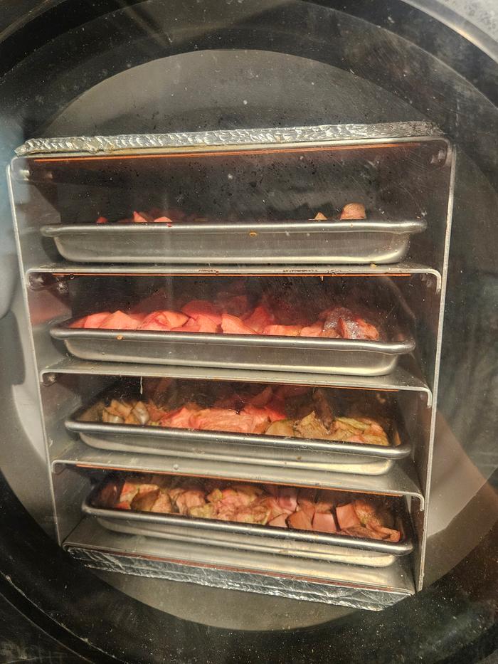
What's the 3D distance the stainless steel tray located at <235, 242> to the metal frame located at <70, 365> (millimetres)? 121 mm
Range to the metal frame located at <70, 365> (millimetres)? 308 mm
